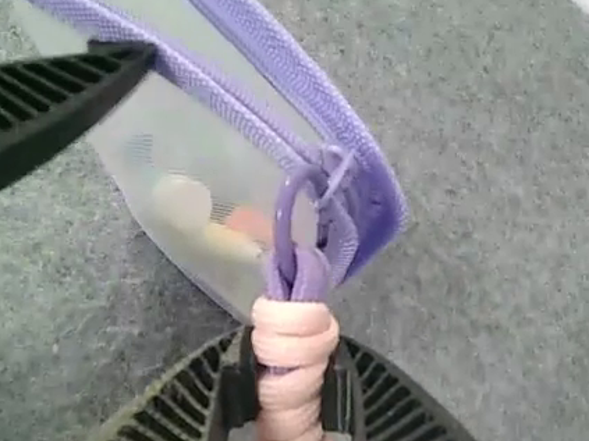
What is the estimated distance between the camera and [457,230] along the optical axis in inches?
14.66

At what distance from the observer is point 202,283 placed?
1.064 ft

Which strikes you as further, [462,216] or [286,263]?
[462,216]

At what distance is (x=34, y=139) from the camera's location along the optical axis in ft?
0.41

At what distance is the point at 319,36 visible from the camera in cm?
41.7

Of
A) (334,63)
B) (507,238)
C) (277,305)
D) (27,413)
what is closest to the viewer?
(277,305)

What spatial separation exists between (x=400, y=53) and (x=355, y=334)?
19.6 centimetres

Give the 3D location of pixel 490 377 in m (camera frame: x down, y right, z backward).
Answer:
(0.087, 0.108, -0.338)

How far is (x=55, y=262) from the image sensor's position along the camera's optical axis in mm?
333

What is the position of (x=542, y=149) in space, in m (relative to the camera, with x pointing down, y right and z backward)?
(-0.047, 0.163, -0.405)

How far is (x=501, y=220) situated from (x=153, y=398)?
31.2 centimetres

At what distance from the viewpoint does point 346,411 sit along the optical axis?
0.378 feet

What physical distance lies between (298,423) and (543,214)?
0.31 metres

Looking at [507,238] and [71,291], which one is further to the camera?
[507,238]

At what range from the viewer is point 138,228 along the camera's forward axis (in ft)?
1.13

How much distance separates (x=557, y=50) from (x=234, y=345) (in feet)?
1.32

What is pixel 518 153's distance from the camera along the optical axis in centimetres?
40.2

